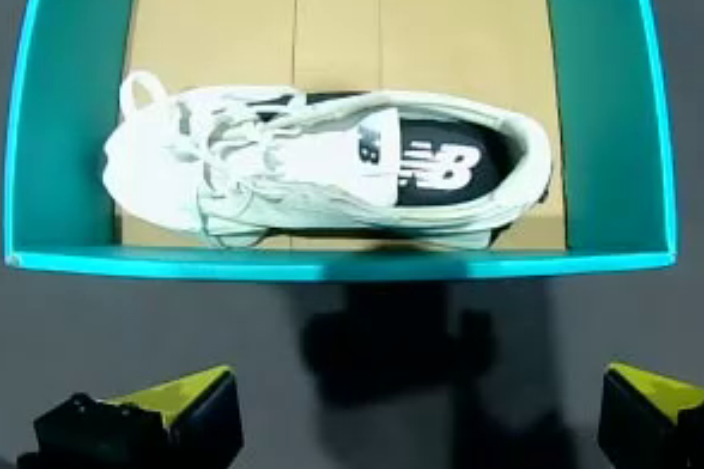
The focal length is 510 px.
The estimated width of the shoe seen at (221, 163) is 2.9 inches.
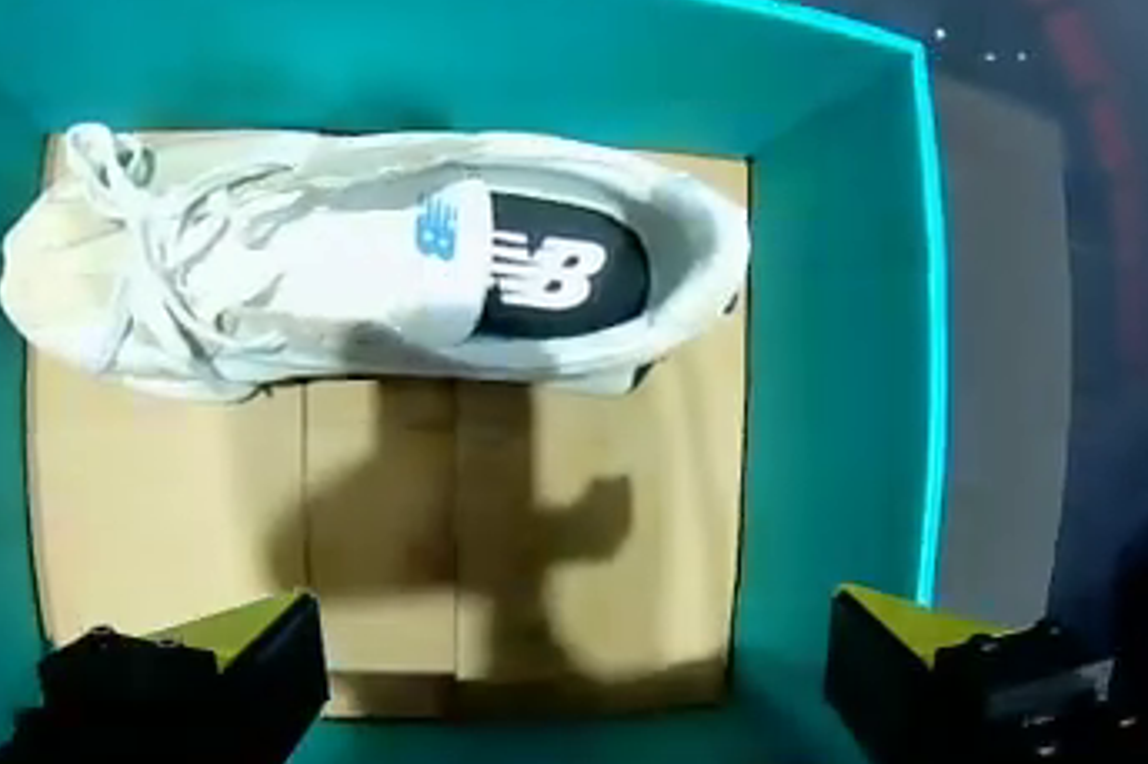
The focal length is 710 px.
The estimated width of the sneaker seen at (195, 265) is 2.9 inches.
